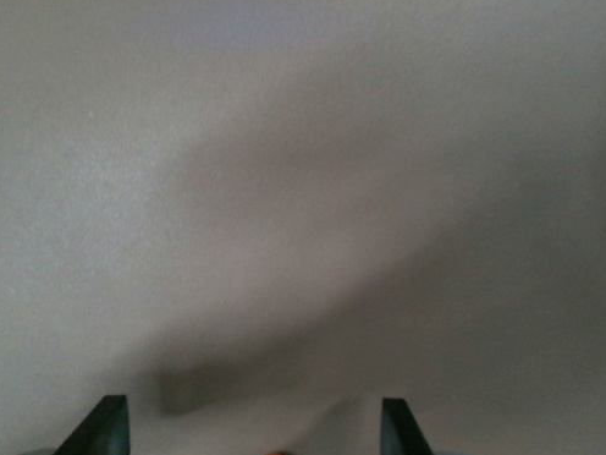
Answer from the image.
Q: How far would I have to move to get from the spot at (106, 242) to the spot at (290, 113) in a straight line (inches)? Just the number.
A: 3
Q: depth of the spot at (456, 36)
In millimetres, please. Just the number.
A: 154
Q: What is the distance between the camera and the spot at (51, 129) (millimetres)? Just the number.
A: 152
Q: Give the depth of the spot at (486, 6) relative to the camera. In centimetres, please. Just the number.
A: 15
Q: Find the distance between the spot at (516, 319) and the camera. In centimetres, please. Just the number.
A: 17
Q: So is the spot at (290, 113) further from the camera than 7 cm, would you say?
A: Yes.
